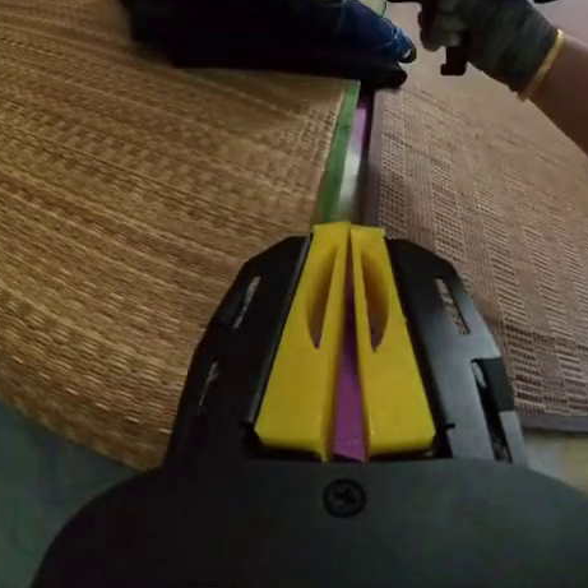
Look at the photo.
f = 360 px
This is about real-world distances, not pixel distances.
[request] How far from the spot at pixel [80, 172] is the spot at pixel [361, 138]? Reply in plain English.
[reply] Approximately 31.1 cm.
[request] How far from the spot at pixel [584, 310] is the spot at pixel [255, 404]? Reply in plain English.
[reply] Approximately 44.5 cm.
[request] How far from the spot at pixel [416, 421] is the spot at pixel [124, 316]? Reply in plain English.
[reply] Approximately 19.5 cm.
